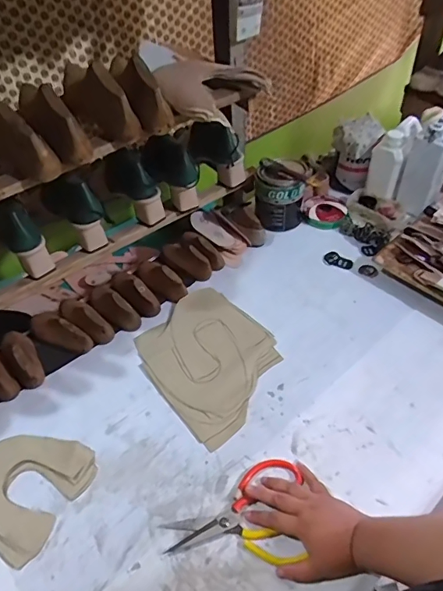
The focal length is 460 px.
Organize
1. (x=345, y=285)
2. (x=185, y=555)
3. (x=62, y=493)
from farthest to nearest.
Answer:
(x=345, y=285) → (x=62, y=493) → (x=185, y=555)

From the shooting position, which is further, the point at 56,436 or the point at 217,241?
the point at 217,241

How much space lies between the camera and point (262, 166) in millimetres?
1004

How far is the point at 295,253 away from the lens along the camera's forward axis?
99.6cm

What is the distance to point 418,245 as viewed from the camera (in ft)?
2.971

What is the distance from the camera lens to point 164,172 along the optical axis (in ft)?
2.977

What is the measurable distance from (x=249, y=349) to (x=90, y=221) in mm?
372

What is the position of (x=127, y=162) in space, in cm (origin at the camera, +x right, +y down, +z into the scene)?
(-17.2, -24.3, 83.5)

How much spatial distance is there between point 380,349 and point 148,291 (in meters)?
0.439

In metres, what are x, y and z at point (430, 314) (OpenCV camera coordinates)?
(0.394, 0.036, 0.864)

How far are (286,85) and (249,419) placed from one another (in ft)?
3.569

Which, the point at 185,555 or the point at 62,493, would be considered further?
the point at 62,493

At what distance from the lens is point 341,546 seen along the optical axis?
0.572 metres

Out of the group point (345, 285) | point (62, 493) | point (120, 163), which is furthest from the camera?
point (345, 285)

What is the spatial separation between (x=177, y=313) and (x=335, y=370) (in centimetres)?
31.4

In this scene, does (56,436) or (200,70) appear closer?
(56,436)

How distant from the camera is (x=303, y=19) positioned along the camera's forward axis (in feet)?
4.299

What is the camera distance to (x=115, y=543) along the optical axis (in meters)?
0.630

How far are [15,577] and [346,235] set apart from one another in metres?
0.854

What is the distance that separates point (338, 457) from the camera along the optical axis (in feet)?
2.292

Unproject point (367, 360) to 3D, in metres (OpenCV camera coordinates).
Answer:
(0.251, 0.112, 0.787)

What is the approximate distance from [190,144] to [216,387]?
56.9 centimetres

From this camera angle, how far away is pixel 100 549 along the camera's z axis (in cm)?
62.5
